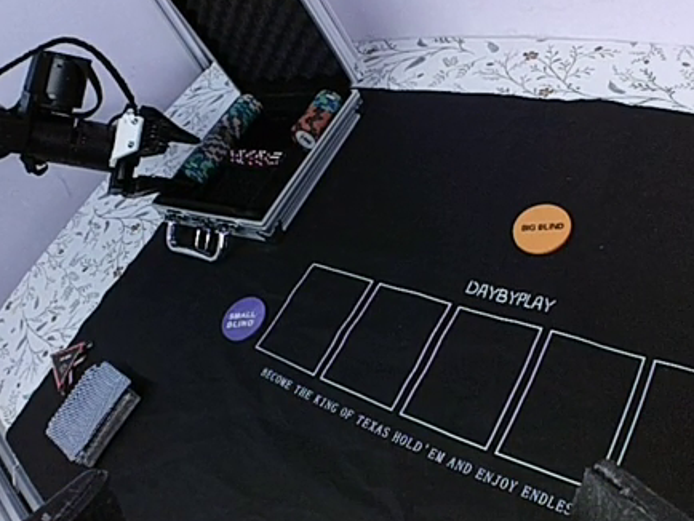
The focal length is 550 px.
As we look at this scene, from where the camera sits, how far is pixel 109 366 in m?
0.501

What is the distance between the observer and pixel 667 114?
16.82 inches

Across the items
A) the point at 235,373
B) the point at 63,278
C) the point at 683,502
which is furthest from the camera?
the point at 63,278

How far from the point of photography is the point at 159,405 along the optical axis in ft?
1.560

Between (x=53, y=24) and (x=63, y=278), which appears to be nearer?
(x=63, y=278)

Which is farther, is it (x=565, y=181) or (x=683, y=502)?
(x=565, y=181)

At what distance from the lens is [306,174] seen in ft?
1.832

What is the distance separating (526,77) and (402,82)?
6.22 inches

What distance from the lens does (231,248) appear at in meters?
0.571

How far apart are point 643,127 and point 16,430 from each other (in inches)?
28.92

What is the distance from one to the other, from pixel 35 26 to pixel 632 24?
2.804 feet

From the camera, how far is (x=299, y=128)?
58.7cm

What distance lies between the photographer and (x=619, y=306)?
0.350m

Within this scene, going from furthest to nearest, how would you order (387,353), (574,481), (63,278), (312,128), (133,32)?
(133,32)
(63,278)
(312,128)
(387,353)
(574,481)

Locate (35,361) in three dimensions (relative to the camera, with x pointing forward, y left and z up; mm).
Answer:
(603, 390, -133)

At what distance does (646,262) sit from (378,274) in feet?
0.722

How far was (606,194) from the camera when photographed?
0.409 metres

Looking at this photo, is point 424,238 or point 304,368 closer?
point 304,368

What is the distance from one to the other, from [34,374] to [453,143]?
22.02 inches

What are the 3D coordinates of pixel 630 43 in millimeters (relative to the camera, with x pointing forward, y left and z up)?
(505, -311, 231)

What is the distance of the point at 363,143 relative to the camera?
23.10 inches

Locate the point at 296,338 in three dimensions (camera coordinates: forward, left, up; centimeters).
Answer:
(45.9, 4.3, -6.6)

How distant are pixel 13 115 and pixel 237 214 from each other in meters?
0.268
